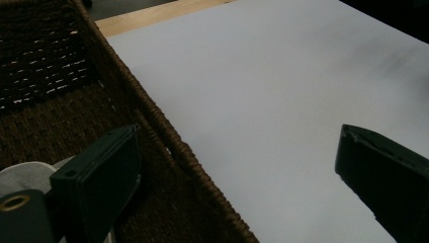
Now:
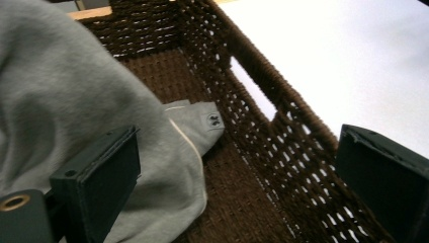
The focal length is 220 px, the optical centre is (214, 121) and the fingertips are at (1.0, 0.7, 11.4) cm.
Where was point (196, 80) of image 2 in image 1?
[118, 117]
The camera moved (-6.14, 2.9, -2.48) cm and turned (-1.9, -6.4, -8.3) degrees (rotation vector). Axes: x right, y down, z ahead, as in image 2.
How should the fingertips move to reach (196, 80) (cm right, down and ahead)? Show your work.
In image 1: (118, 117)
Lens distortion: small
Without the rotation = (118, 117) rotated by (1.9, 6.4, 8.3) degrees = (148, 98)
Disparity in x = 148 − 196 = -48 px
Pixels from centre = 148 − 214 = -66 px
Depth = (focal length × move right − pixels from centre × move ahead) ÷ disparity = (220 × (-6.14) − (-66) × (-2.48)) ÷ (-48) = (-1350.8 − 163.68) ÷ (-48) = -1514.48 ÷ (-48) = 31.6 cm
Right of the camera = (x − centre x) × depth ÷ focal length = (196 − 214) × 31.6 ÷ 220 = -2.6 cm
Down from the camera = (y − centre y) × depth ÷ focal length = (80 − 121) × 31.6 ÷ 220 = -5.9 cm
Offset = (right, down, depth) − fingertips = (-2.6, -5.9, 31.6) − (1.0, 0.7, 11.4) = (-3.6, -6.6, 20.2) cm
Is that point where the fingertips would close? no
